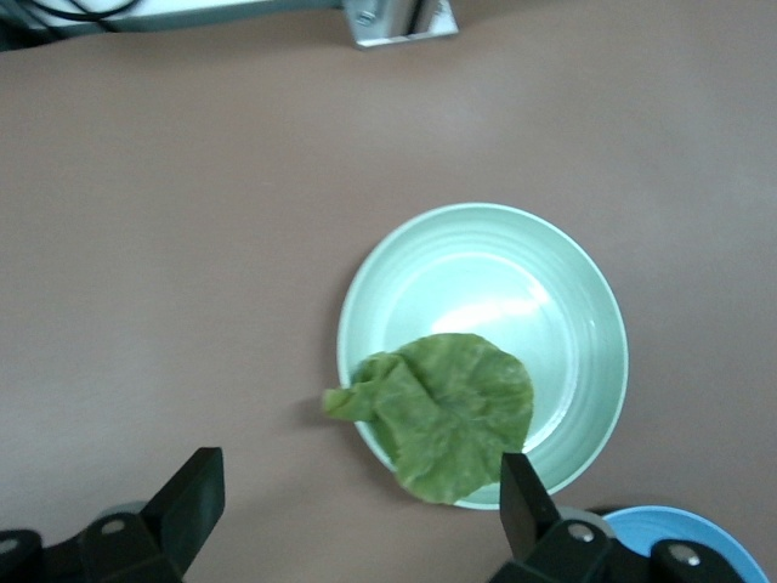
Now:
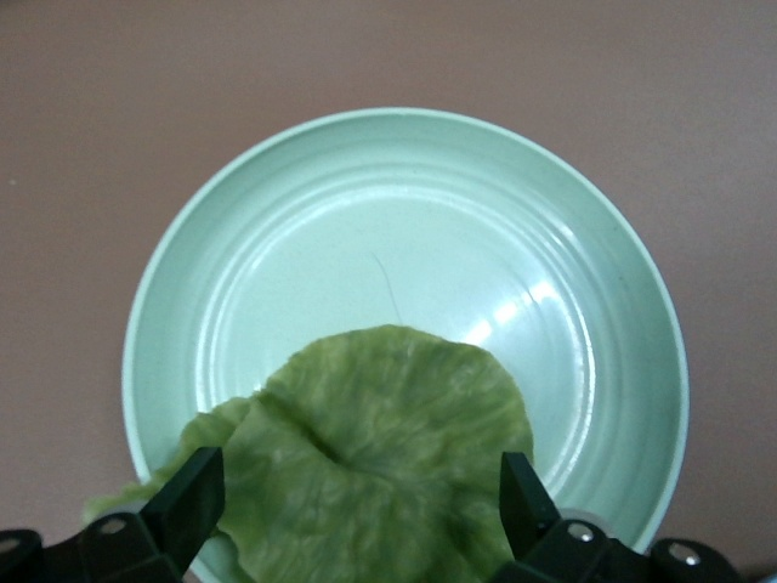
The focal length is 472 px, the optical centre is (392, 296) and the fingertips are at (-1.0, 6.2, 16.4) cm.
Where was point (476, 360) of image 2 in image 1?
[514, 365]
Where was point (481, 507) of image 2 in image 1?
[497, 441]
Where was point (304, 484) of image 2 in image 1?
[420, 408]
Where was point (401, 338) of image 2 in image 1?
[477, 342]
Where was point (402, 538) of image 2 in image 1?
[459, 445]
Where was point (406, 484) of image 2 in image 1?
[464, 420]
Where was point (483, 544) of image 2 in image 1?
[497, 458]
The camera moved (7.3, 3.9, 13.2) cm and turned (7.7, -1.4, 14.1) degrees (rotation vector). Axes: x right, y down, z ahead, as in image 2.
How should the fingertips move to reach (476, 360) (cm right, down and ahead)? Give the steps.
In image 1: (514, 365)
Lens distortion: small
With the camera's turn undone = (514, 365) rotated by (-7.7, 1.4, -14.1) degrees = (551, 397)
Disparity in x = 551 − 476 = 75 px
Pixels from centre = 551 − 392 = 159 px
Depth = (focal length × move right − pixels from centre × move ahead) / disparity = (472 × 7.3 − 159 × 13.2) / 75 = (3445.6 − 2098.8) / 75 = 1346.8 / 75 = 18.0 cm
Right of the camera = (x − centre x) × depth / focal length = (476 − 392) × 18.0 / 472 = 3.2 cm
Down from the camera = (y − centre y) × depth / focal length = (360 − 296) × 18.0 / 472 = 2.4 cm
From the fingertips = (right, down, depth) − fingertips = (3.2, 2.4, 18.0) − (-1.0, 6.2, 16.4) = (4.2, -3.8, 1.6) cm
Between the fingers? no
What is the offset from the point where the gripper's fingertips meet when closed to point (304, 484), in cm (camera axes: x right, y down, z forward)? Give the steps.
In image 1: (420, 408)
Lens distortion: small
With the camera's turn undone = (420, 408) rotated by (-7.7, 1.4, -14.1) degrees = (469, 465)
Disparity in x = 469 − 304 = 165 px
Pixels from centre = 469 − 392 = 77 px
Depth = (focal length × move right − pixels from centre × move ahead) / disparity = (472 × 7.3 − 77 × 13.2) / 165 = (3445.6 − 1016.4) / 165 = 2429.2 / 165 = 14.7 cm
Right of the camera = (x − centre x) × depth / focal length = (304 − 392) × 14.7 / 472 = -2.7 cm
Down from the camera = (y − centre y) × depth / focal length = (484 − 296) × 14.7 / 472 = 5.9 cm
From the fingertips = (right, down, depth) − fingertips = (-2.7, 5.9, 14.7) − (-1.0, 6.2, 16.4) = (-1.7, -0.3, -1.7) cm
Between the fingers? yes
